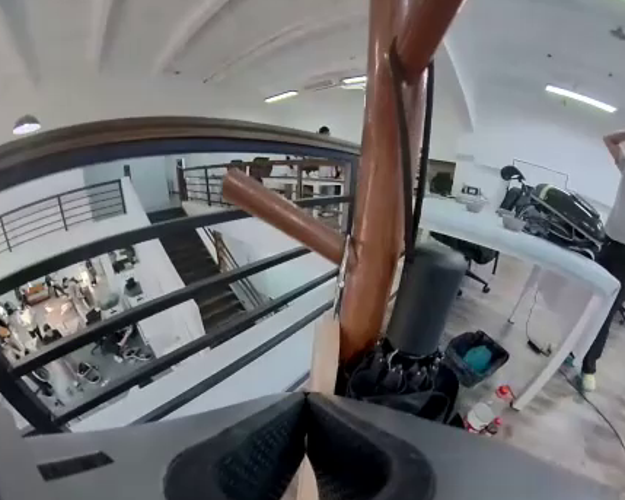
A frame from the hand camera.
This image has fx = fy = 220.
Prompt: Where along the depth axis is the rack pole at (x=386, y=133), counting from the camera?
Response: about 11 centimetres

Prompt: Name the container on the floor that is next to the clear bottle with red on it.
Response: a black waste bin

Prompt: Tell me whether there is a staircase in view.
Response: Yes, a staircase is visible beyond the railing.

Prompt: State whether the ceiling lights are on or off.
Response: switched on

